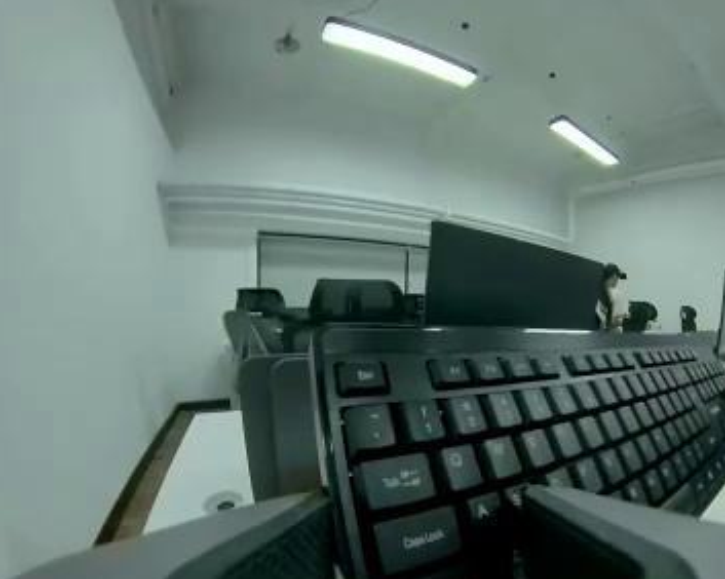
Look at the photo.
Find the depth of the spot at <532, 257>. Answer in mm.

632

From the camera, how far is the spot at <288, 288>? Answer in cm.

343.3

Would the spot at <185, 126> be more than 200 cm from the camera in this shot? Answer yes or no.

yes

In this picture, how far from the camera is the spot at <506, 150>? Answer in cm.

375.0

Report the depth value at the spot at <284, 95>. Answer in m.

3.034

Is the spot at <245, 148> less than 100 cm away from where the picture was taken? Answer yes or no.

no

